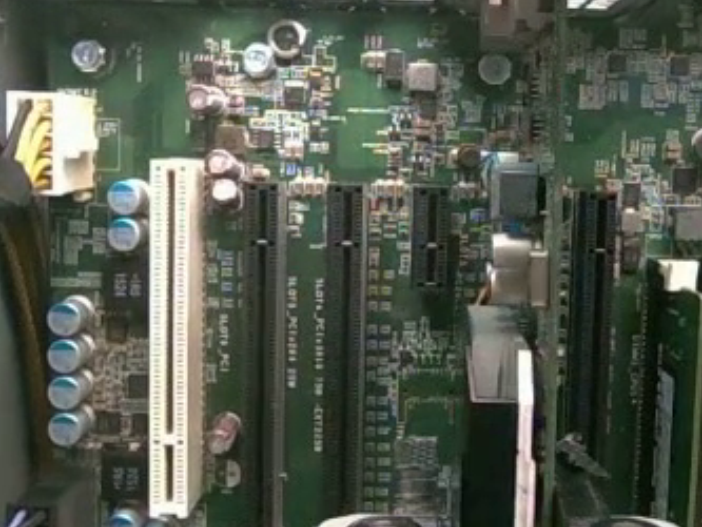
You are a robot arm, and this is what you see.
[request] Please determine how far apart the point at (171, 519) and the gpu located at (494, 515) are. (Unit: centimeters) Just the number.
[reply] 10.9
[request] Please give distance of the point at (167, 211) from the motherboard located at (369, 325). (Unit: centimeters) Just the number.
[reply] 5.7
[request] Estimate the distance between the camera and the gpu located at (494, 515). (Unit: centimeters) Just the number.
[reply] 14.0
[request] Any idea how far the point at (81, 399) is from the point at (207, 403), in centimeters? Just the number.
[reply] 3.0
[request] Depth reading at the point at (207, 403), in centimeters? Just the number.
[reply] 21.8
